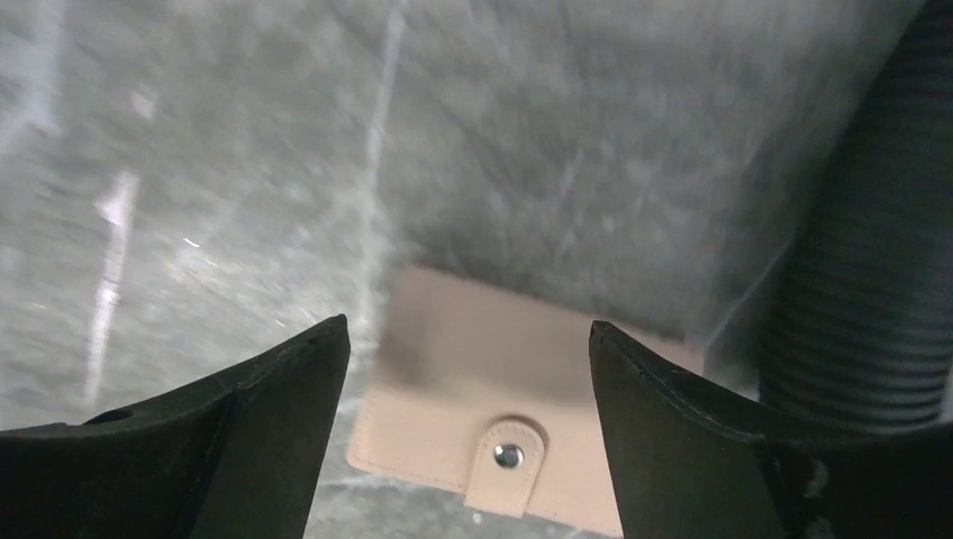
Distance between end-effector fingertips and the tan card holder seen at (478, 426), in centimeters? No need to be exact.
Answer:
4 centimeters.
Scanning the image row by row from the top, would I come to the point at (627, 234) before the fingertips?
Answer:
Yes.
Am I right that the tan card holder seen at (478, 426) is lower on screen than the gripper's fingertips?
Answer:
Yes.
